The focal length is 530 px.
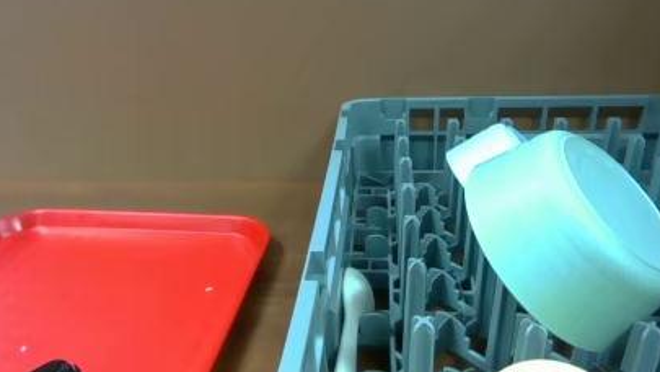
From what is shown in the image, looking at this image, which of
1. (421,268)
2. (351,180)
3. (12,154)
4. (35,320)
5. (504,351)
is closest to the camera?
(504,351)

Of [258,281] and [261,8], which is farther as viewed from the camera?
[261,8]

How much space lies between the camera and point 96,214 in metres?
0.539

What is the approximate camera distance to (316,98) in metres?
0.590

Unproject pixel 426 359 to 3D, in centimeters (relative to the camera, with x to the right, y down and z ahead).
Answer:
(4.6, 8.3, 25.2)

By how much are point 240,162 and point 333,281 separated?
1.121 feet

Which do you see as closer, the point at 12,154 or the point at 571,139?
the point at 571,139

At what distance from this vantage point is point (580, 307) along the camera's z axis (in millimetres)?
234

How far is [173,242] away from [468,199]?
332mm

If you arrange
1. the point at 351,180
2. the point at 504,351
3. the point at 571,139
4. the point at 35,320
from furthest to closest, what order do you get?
the point at 351,180 > the point at 35,320 > the point at 504,351 > the point at 571,139

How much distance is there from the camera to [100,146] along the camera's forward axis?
0.641 metres

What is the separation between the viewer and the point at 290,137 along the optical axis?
24.13 inches

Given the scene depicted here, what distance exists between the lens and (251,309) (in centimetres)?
41.2

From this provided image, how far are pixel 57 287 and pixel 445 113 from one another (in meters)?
0.414

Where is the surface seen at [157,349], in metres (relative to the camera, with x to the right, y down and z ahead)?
(-0.122, 0.116, 0.371)

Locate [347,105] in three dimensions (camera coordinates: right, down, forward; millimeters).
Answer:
(19, -85, 563)

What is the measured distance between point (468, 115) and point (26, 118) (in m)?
0.519

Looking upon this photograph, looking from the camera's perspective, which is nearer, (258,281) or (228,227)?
(258,281)

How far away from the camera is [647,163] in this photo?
0.555m

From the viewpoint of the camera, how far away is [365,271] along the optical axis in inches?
16.57

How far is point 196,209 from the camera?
0.578m

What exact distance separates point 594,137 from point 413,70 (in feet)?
0.667

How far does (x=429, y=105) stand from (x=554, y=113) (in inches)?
5.29
